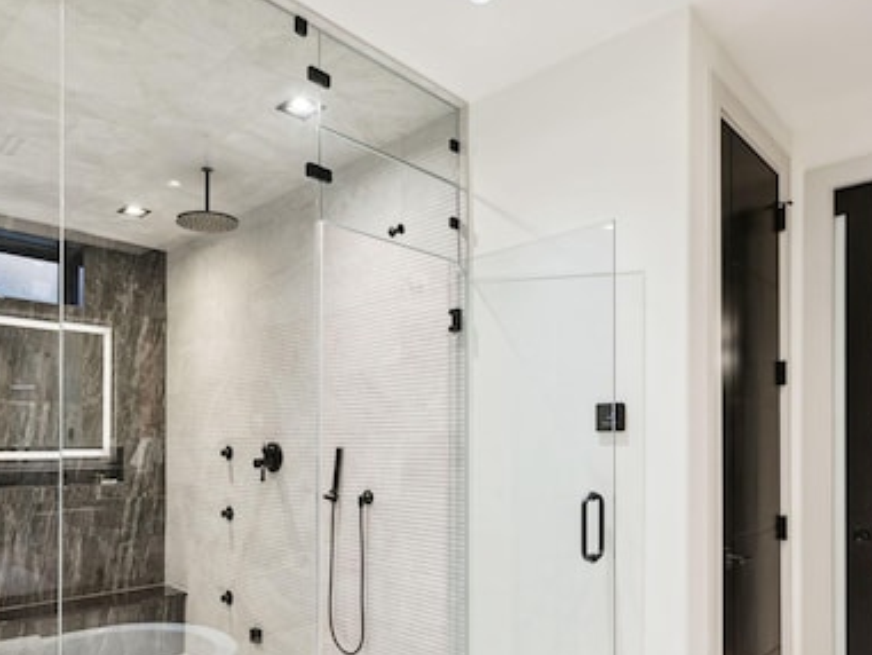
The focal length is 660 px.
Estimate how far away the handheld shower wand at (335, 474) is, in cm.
265.9
